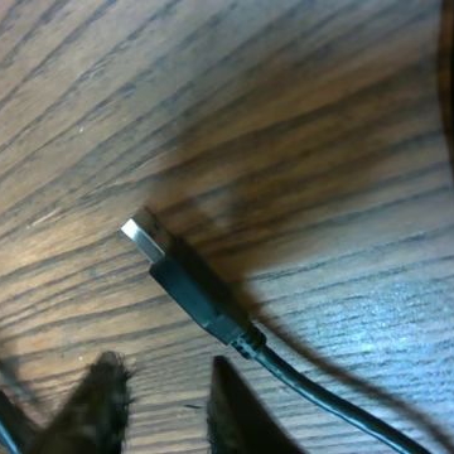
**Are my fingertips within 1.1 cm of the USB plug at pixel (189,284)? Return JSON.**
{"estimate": false}

